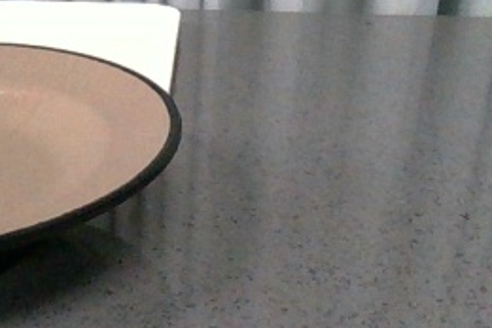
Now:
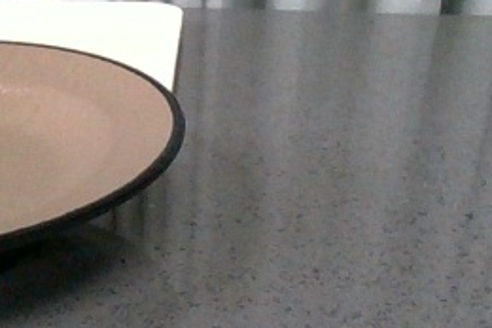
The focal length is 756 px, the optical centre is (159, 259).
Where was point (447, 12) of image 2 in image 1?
[444, 13]
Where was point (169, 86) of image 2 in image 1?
[166, 87]
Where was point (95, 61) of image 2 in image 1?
[93, 63]
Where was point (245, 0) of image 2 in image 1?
[242, 2]
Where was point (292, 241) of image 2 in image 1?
[289, 242]
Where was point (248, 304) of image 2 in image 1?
[245, 304]
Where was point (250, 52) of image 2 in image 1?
[248, 53]
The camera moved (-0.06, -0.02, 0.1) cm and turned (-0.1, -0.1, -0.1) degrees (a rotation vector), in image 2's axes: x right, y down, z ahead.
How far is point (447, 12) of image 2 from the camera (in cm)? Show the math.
Match in image 1: (444, 13)
Lens distortion: small
Without the rotation = (444, 13) rotated by (0.1, 0.1, 0.1) degrees = (446, 12)
Parallax in x = 446 - 447 = -1 px, too small to triangulate
Estimated depth ≈ 71.0 cm
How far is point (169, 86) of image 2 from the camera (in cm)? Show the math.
Match in image 1: (166, 87)
Lens distortion: small
Without the rotation = (166, 87) rotated by (0.1, 0.1, 0.1) degrees = (168, 86)
Parallax in x = 168 - 169 = -1 px, too small to triangulate
Estimated depth ≈ 48.3 cm
